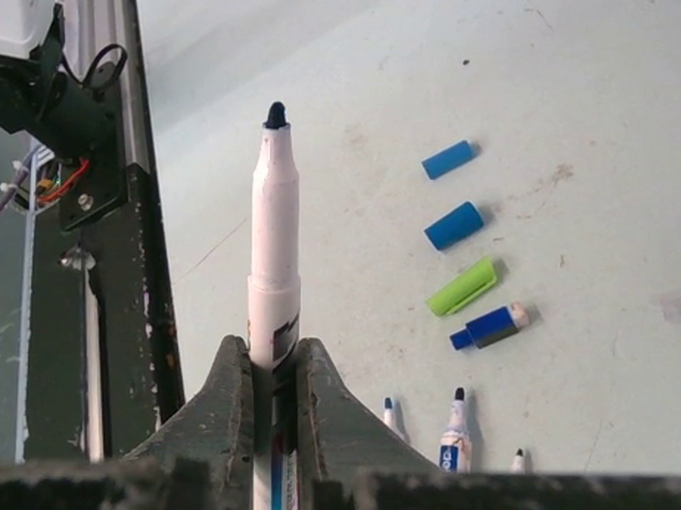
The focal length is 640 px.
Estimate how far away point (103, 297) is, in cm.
49.7
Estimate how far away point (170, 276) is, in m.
0.475
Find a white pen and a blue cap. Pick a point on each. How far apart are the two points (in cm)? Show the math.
White pen: at (273, 201), depth ≈ 10.5 cm
Blue cap: at (460, 223), depth ≈ 36.2 cm
Offset in the image plane ≈ 10.5 cm
Depth offset = 36.2 - 10.5 = 25.7 cm
Total distance = √(offset in the image plane² + depth offset²) = √(10.5² + 25.7²) = 27.8 cm
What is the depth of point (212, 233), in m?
0.473
